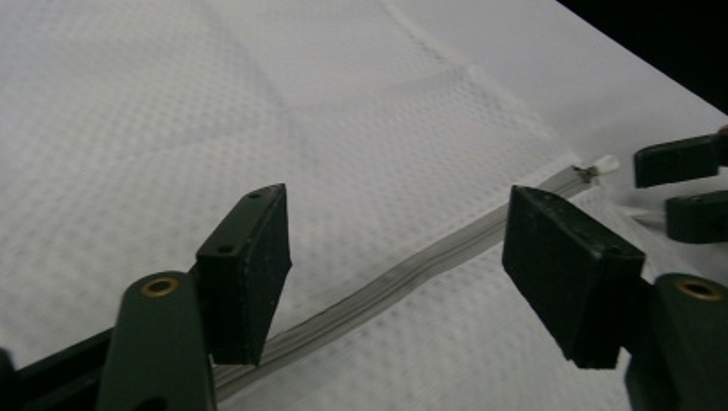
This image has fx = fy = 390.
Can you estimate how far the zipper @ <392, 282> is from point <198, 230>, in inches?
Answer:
Approximately 3.4 inches.
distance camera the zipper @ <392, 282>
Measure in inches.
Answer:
Approximately 6.8 inches.
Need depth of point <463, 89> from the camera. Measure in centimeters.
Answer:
Approximately 27.4 centimeters.
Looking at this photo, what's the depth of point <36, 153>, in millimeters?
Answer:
Approximately 164 millimeters.
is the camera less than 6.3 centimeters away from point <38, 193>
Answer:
No.
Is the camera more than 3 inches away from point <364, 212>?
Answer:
Yes.
